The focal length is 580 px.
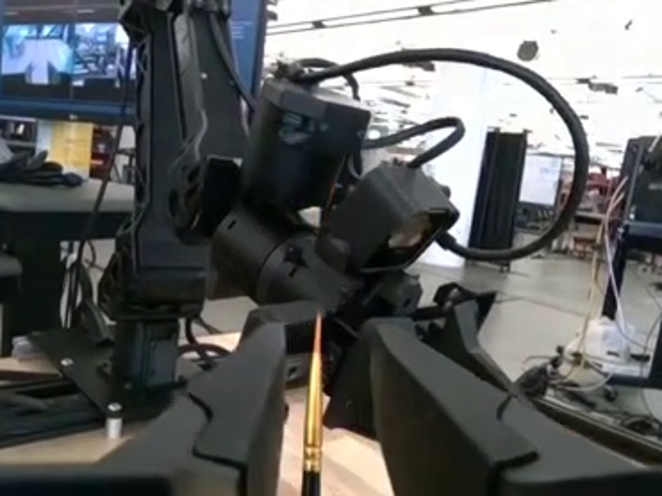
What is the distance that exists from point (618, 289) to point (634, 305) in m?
0.38

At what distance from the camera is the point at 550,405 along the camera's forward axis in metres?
0.64

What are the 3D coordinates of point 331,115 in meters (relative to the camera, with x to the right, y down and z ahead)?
(-0.001, -0.073, 0.322)

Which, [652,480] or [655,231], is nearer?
[652,480]

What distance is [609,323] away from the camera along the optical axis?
3700 millimetres

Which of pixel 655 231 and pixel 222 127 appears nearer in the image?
pixel 222 127

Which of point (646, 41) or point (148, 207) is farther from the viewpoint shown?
point (646, 41)

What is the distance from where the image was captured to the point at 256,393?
0.07 m

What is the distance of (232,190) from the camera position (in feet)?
1.19

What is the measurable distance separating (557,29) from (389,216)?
16.629ft

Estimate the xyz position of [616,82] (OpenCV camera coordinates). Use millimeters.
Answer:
(2168, -1263, 4651)

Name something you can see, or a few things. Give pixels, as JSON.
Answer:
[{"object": "thin brush", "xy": [313, 434]}]

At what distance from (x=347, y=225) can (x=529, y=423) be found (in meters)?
0.23

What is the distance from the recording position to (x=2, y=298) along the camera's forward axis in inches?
27.62

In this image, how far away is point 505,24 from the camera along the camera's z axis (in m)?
4.84

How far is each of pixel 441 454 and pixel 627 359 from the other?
3.93 meters

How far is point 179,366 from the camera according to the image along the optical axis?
535mm

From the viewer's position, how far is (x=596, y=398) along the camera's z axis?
3290mm
